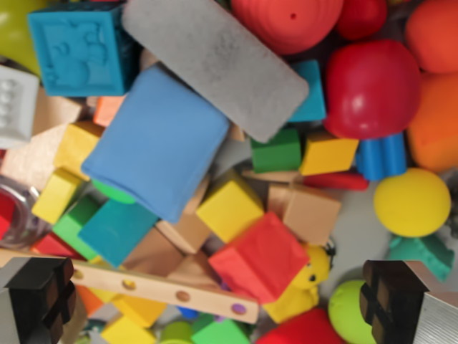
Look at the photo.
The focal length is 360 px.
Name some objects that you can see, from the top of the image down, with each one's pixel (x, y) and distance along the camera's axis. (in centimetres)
gray felt eraser block: [199, 41], 23.9 cm
blue rubber block: [82, 49], 24.1 cm
red plastic apple: [373, 87], 26.1 cm
blue rubber block: [313, 108], 27.9 cm
blue rubber block: [164, 137], 26.4 cm
yellow wooden block: [80, 138], 30.6 cm
yellow wooden block: [325, 153], 30.7 cm
green wooden block: [282, 153], 31.0 cm
yellow wooden block: [62, 185], 30.7 cm
yellow ball: [416, 203], 30.3 cm
yellow wooden block: [231, 206], 31.6 cm
green wooden block: [69, 226], 32.0 cm
blue rubber block: [115, 230], 32.0 cm
teal wooden block: [431, 250], 32.1 cm
red wooden cube: [260, 264], 29.6 cm
wooden strip with holes: [228, 304], 31.0 cm
yellow wooden block: [144, 312], 35.7 cm
lime green ball: [346, 318], 34.6 cm

